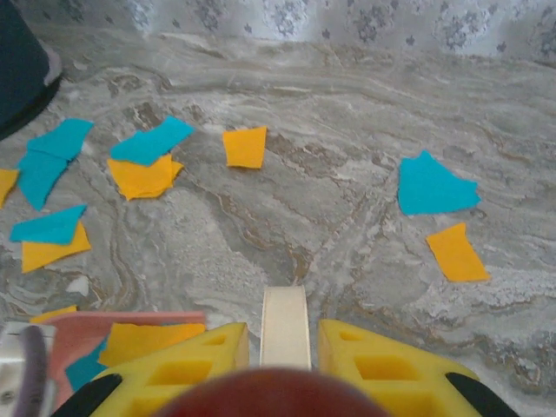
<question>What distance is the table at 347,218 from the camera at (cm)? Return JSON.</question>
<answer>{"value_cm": 32.7}</answer>
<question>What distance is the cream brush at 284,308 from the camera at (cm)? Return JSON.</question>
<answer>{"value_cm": 10.0}</answer>
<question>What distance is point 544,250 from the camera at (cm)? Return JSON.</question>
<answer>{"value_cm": 29.8}</answer>
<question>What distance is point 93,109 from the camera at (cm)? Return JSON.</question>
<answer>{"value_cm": 43.9}</answer>
